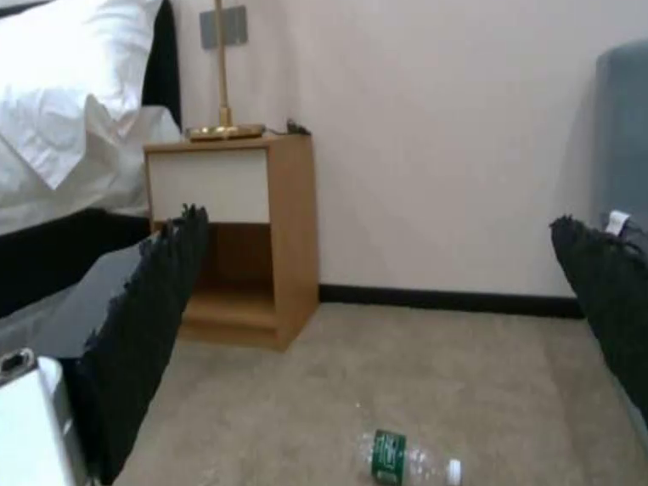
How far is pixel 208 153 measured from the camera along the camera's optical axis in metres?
1.102

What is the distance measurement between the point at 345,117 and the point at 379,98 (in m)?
0.118

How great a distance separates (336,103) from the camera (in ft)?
4.337

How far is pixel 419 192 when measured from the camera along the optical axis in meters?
1.278

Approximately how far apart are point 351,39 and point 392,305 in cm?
65.4

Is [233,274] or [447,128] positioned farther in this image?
[233,274]

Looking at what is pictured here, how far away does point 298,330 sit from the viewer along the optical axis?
1246 mm

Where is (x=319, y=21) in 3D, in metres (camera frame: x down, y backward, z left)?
(-0.531, -1.300, 0.011)

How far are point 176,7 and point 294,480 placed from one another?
125.4cm

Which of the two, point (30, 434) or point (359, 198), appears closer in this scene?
point (30, 434)

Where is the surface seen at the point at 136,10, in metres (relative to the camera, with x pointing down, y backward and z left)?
(-0.568, -1.349, 0.607)

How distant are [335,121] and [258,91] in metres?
0.281

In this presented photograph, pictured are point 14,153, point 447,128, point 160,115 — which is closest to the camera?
point 14,153

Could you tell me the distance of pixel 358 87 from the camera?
1.291 metres

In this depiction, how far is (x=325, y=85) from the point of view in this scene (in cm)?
132.5

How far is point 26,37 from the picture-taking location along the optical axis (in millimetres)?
1307

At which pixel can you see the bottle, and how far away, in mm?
[401,459], 708 mm

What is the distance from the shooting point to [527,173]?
1163mm
